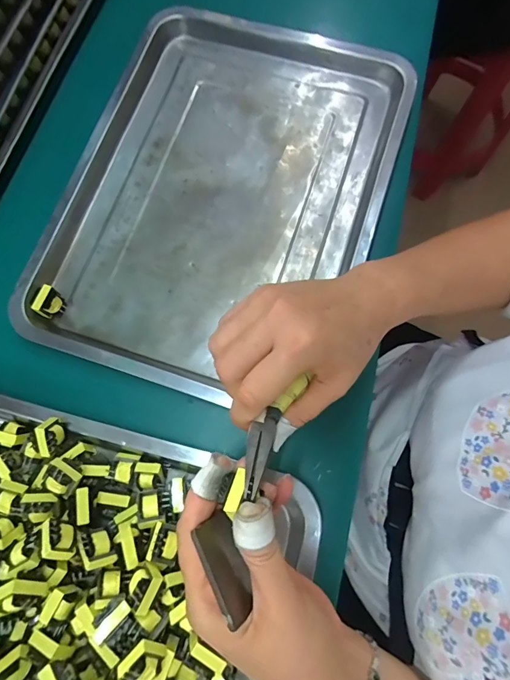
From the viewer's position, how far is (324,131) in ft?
1.289

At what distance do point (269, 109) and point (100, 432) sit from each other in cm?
36.4

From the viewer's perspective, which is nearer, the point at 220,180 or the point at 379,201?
the point at 379,201

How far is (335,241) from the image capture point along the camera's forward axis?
36.0 cm

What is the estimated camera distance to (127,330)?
1.127 ft

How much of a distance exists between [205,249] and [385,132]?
0.213m

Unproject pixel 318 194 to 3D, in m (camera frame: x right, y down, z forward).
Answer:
(0.063, -0.144, 0.375)

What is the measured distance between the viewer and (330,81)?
0.404m

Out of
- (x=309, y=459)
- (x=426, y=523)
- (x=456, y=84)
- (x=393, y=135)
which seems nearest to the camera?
(x=426, y=523)

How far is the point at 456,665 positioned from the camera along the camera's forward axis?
0.741 ft

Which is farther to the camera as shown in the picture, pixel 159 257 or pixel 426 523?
pixel 159 257

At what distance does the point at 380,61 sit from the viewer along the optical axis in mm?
391

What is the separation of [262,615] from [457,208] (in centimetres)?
164.4

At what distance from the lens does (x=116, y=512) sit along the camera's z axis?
11.30 inches

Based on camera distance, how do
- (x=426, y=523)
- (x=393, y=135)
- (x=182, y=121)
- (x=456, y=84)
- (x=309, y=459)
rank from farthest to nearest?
(x=456, y=84)
(x=182, y=121)
(x=393, y=135)
(x=309, y=459)
(x=426, y=523)

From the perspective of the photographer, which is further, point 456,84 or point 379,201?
point 456,84

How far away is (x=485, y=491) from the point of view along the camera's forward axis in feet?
0.778

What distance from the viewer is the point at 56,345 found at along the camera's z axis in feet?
1.058

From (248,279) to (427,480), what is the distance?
0.217 m

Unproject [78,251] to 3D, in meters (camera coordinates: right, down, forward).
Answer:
(-0.170, -0.086, 0.362)

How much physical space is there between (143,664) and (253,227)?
341 millimetres

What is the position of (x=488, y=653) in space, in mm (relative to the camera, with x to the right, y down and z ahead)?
(121, 162, 206)
